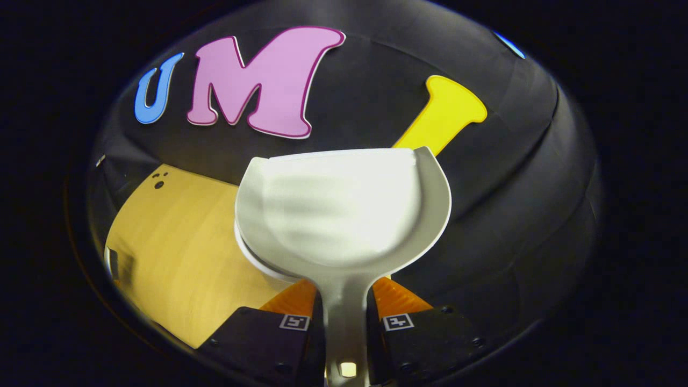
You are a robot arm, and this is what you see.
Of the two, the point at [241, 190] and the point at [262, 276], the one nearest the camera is the point at [241, 190].
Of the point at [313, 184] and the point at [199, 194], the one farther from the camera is the point at [199, 194].
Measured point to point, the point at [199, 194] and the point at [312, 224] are 443 mm apart.
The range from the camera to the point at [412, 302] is 83 mm.
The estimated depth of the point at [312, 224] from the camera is 160 mm.
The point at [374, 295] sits 96 mm from the camera.
